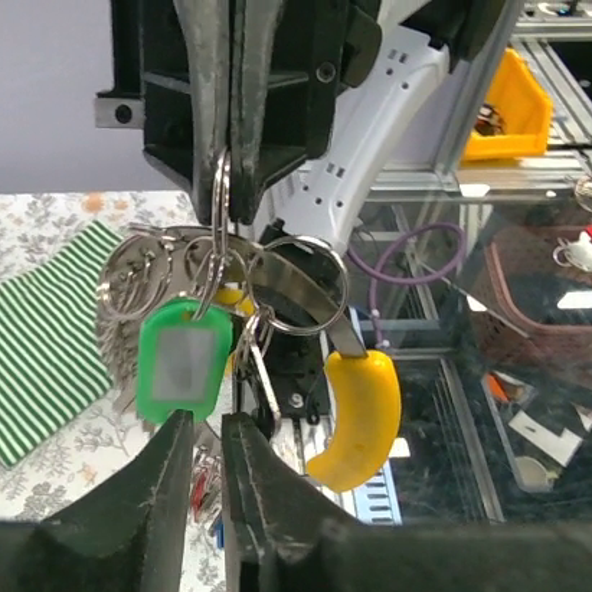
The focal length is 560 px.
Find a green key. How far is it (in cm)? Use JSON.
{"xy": [182, 353], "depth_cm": 12.6}
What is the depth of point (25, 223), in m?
0.736
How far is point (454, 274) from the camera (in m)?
0.685
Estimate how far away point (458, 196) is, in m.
0.773
